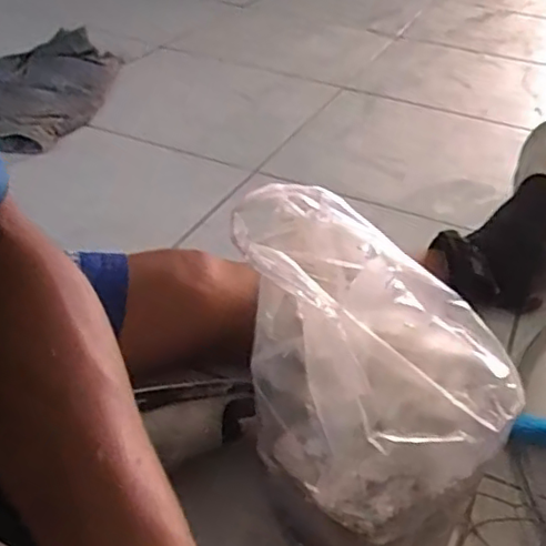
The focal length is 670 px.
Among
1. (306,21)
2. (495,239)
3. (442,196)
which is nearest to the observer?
(495,239)

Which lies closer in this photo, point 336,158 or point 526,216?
point 526,216

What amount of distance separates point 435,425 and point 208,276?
25.3 cm

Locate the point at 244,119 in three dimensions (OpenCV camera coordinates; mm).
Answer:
(-49, -265, 1162)

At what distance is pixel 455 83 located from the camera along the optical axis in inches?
53.61

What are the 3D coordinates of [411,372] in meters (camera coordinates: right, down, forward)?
(0.094, 0.067, 0.451)

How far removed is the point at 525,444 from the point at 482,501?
7.0 centimetres

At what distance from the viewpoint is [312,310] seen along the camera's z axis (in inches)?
17.35

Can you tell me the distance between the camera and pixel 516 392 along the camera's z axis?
1.572ft

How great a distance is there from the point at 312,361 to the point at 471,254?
1.154 feet

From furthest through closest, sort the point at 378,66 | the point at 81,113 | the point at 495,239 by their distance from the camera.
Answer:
1. the point at 378,66
2. the point at 81,113
3. the point at 495,239

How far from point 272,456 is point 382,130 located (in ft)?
2.87

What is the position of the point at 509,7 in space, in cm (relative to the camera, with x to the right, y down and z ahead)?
(68.3, -76.5, 195.6)

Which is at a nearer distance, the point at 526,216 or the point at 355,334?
the point at 355,334

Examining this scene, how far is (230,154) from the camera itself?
1.05 metres

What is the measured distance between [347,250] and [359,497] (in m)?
0.20

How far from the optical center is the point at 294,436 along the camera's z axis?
44.7 cm

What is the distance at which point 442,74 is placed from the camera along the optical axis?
55.23 inches

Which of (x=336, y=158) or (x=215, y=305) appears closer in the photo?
(x=215, y=305)

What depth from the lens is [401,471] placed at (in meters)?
0.43

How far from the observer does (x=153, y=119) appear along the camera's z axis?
1.15 meters

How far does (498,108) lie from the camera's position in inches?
50.54

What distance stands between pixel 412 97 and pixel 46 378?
118.4cm
